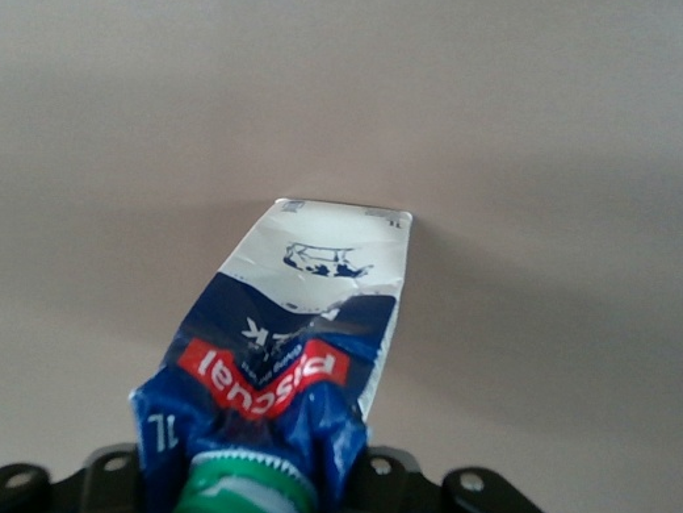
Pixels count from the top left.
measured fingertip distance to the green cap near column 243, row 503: 61 mm
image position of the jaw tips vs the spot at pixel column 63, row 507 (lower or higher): higher
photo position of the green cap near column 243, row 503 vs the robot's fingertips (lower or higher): lower
